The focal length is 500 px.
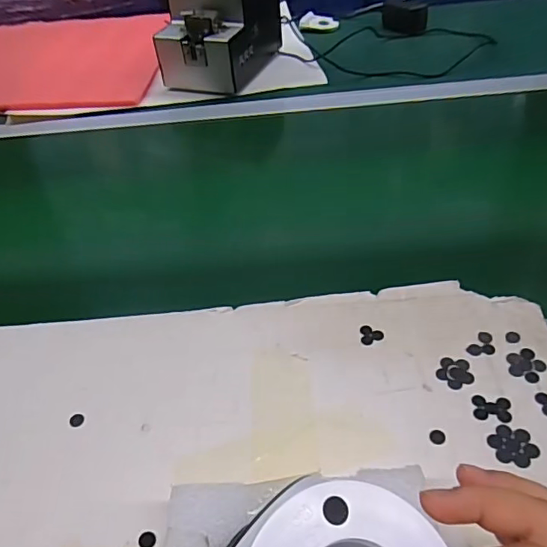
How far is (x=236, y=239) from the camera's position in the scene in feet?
4.90

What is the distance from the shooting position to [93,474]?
1.092ft

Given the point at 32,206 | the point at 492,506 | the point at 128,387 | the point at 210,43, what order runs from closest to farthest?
1. the point at 492,506
2. the point at 128,387
3. the point at 210,43
4. the point at 32,206

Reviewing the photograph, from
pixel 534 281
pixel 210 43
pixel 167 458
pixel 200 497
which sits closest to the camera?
pixel 200 497

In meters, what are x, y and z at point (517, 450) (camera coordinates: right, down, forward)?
(0.159, 0.116, 0.328)

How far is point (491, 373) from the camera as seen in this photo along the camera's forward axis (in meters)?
0.37

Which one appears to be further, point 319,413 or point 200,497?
point 319,413

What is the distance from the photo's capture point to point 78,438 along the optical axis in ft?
1.16

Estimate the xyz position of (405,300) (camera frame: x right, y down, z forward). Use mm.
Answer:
(111, 23, 426)

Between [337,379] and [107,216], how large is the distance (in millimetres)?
1288

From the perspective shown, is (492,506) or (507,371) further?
(507,371)

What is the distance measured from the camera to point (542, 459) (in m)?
0.32

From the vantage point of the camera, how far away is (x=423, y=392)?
0.36m

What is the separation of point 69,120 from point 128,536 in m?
0.64

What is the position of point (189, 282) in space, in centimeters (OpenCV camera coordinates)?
(-27.2, 3.1, 161.1)

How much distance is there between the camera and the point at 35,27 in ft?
3.41

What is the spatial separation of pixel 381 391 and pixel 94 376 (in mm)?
220

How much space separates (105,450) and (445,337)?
0.27 m

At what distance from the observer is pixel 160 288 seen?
165.8 cm

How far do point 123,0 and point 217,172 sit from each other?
46.6 cm

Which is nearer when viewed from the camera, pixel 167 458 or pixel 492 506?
pixel 492 506

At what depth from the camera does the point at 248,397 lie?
1.212 feet

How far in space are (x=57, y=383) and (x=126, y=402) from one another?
61 mm
